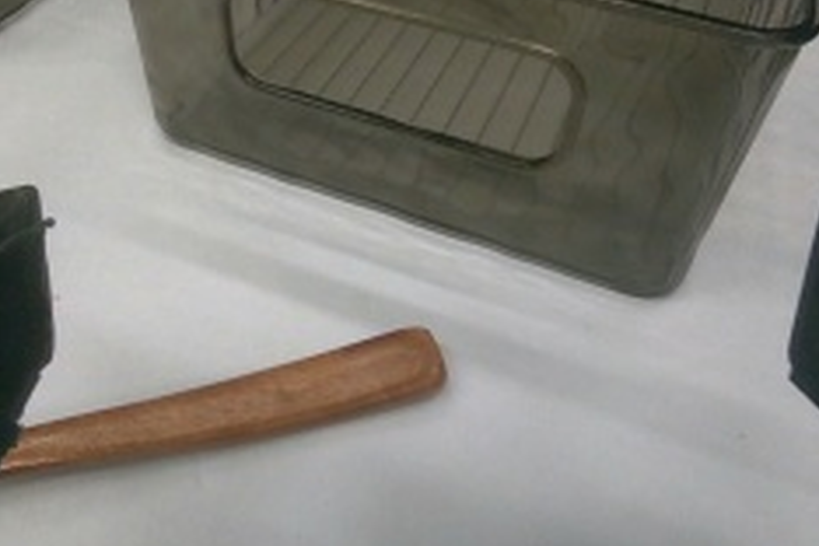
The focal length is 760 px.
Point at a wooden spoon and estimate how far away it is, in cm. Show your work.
Position in the image: (267, 393)
Edge pixels: (213, 385), (228, 443)
Size in the image = √((228 - 213)² + (443 - 385)²) = 60 px
Actual size ≈ 1.2 cm
Distance = focal length × actual size / size in the image = 760 × 1.2 / 60 = 15.2 cm
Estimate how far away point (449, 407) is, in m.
0.16
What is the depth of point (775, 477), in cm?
15.0
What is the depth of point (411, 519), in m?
0.15
